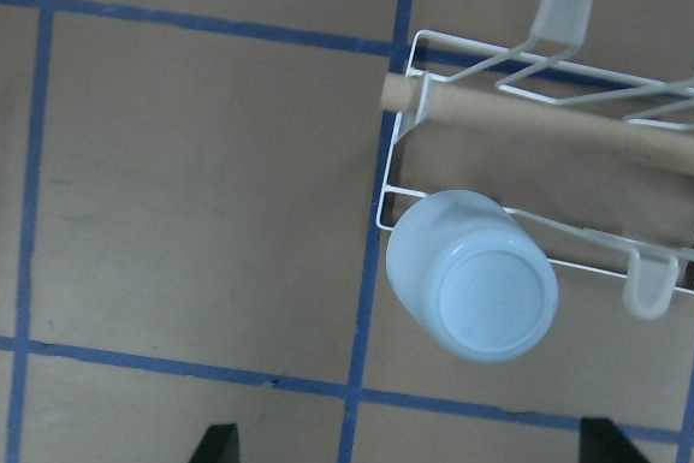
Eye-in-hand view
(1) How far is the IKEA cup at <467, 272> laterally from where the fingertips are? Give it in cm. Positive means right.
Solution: 3
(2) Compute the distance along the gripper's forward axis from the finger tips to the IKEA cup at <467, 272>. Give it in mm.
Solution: 68
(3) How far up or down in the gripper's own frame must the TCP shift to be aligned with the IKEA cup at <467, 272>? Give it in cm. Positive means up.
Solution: 3
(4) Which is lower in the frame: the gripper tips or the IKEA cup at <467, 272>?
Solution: the gripper tips
